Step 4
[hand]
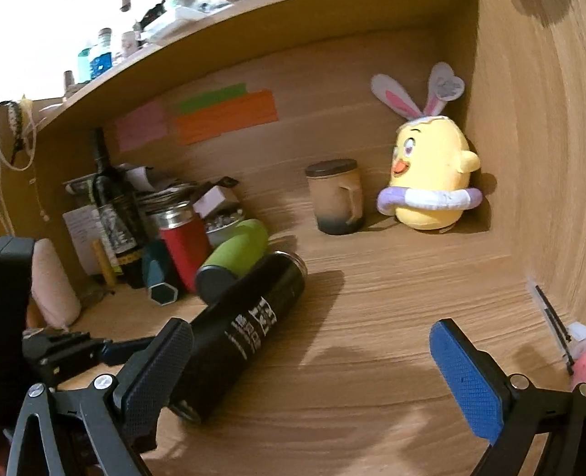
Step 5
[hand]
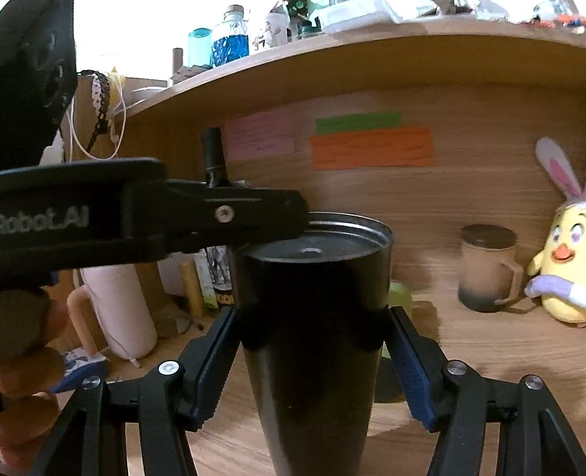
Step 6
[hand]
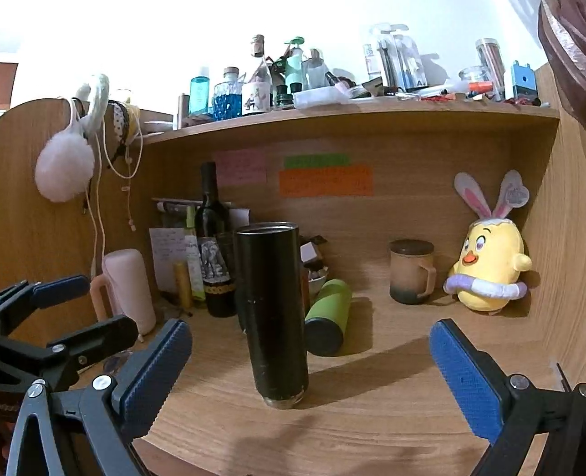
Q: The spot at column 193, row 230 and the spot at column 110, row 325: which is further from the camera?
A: The spot at column 193, row 230
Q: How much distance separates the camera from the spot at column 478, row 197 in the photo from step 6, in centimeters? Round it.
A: 47 centimeters
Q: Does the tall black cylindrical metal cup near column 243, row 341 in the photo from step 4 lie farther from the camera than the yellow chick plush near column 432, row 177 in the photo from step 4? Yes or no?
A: No
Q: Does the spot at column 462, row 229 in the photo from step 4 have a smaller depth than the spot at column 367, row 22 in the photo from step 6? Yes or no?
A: Yes
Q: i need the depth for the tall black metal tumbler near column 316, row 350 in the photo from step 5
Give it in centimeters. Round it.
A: 9 centimeters
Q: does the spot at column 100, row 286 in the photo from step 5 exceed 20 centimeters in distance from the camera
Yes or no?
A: Yes
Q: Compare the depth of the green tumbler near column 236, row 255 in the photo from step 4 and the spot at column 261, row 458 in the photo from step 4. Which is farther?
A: The green tumbler near column 236, row 255 in the photo from step 4
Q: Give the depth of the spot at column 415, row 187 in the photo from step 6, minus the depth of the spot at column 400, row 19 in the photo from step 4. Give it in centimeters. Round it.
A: 22 centimeters
